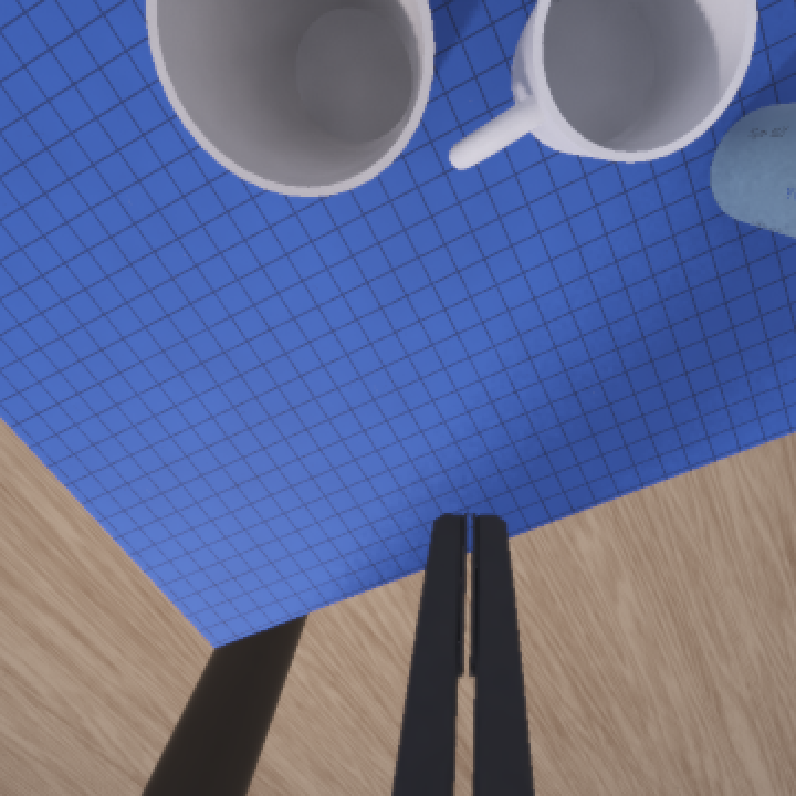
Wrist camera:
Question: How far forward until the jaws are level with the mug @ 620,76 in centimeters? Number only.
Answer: 21.6

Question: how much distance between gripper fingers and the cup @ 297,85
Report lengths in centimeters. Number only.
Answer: 23.1

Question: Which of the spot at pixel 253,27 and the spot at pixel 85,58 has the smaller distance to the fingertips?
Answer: spot at pixel 253,27

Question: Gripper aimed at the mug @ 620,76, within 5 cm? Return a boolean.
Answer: false

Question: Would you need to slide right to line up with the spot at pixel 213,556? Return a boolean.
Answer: false

